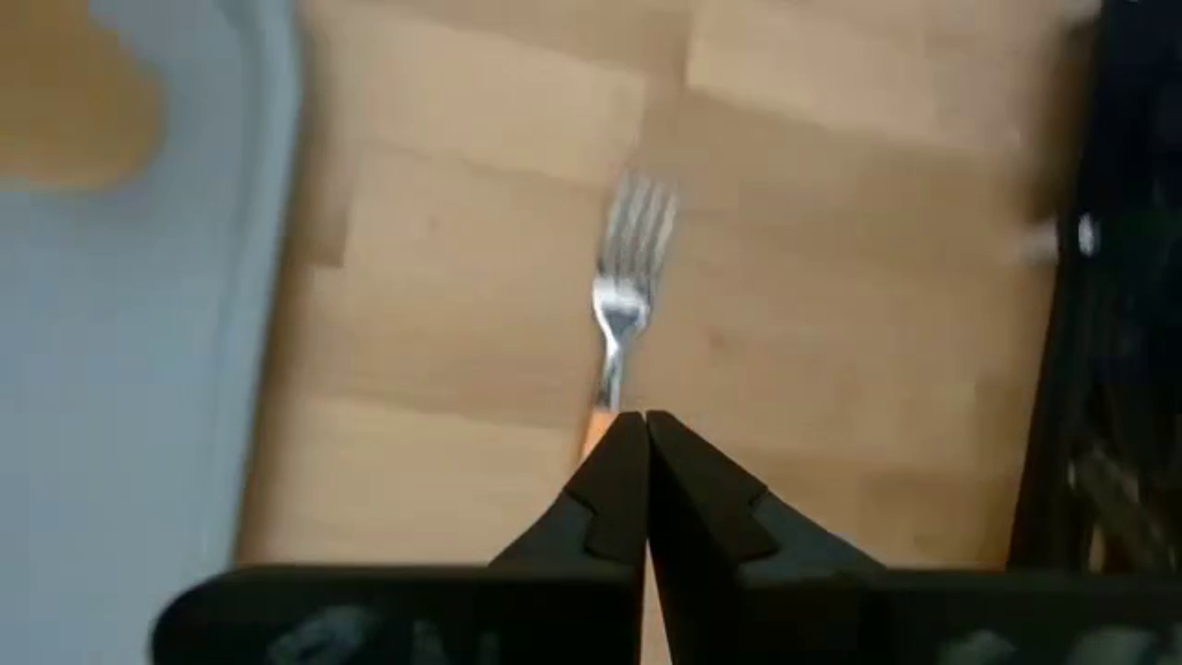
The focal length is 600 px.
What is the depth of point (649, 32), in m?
0.232
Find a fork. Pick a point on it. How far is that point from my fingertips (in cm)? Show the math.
Where the fingertips would meet: pixel (648, 437), depth ≈ 10.9 cm
Fork: pixel (641, 215), depth ≈ 23.4 cm
Forward = object depth − fingertip depth = 23.4 − 10.9 = 12.5 cm
Right of the fingertips ≈ 1.0 cm
Down from the fingertips ≈ -6.5 cm
Distance = √(forward² + right² + down²) = √(12.5² + 1.0² + (-6.5)²) = 14.1 cm
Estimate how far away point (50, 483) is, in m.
0.197
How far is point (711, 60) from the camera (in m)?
0.237
